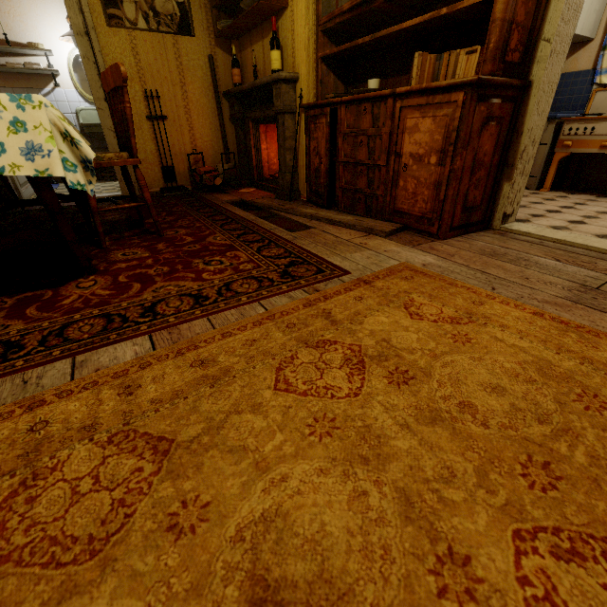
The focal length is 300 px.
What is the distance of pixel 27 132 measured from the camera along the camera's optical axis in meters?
1.31

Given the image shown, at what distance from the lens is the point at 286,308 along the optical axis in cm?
136

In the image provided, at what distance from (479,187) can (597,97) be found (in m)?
2.98

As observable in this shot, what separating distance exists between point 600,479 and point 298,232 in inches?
83.7

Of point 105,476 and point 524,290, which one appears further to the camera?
point 524,290

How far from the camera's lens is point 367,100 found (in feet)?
7.89

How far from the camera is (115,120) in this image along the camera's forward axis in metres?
2.24

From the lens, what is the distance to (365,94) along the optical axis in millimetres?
2369

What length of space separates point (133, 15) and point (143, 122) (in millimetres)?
1074

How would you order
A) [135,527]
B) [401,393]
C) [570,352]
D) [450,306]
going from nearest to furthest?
[135,527] → [401,393] → [570,352] → [450,306]

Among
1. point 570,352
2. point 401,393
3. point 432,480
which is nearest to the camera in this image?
point 432,480

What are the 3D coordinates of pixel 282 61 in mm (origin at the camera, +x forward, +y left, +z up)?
(3248, 228, 2593)

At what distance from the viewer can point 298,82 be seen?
3115 mm

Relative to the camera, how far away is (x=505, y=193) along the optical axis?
226 cm

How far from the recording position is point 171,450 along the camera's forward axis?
76cm

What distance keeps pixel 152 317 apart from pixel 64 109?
6.45 m

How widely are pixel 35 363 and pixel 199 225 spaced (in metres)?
1.84

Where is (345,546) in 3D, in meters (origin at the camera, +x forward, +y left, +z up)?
(0.57, -0.08, -0.46)

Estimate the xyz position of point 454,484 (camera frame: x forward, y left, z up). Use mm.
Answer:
(670, -334, -399)

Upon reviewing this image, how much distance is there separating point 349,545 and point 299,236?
2.03m

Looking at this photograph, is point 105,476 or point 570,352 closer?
point 105,476

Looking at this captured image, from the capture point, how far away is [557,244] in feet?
6.74

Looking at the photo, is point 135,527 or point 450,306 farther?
point 450,306
